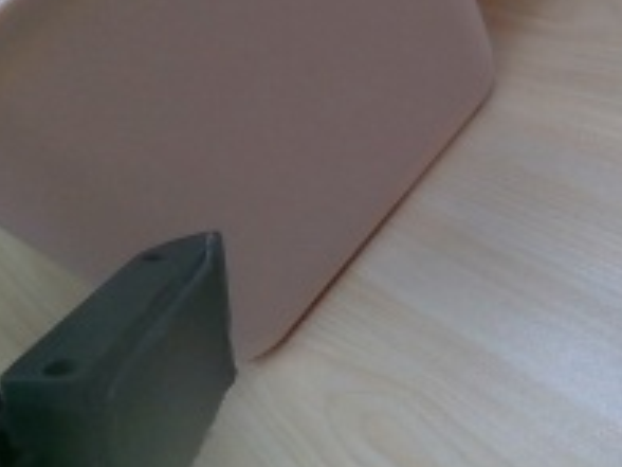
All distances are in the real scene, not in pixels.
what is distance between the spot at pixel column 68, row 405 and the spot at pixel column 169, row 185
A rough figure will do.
Approximately 4in
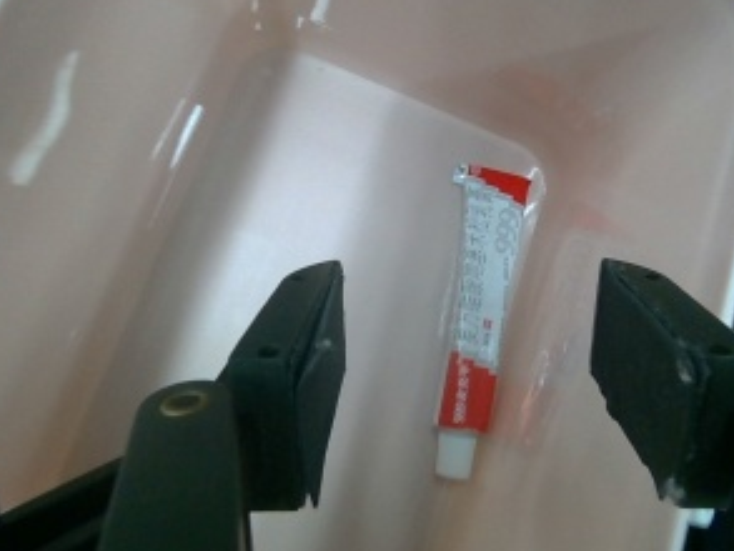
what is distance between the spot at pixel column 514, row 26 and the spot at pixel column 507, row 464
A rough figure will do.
Approximately 6in
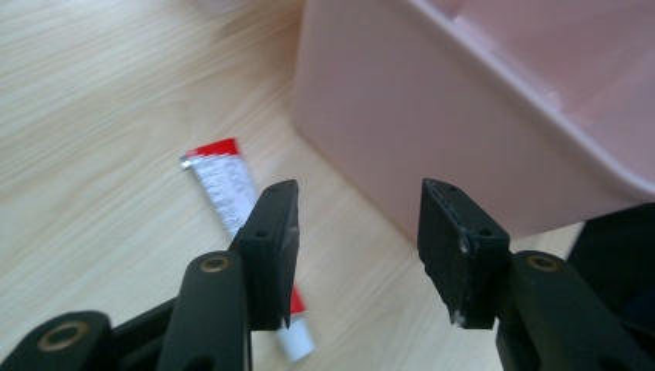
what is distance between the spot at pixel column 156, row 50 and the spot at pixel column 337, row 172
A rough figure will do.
Approximately 6in
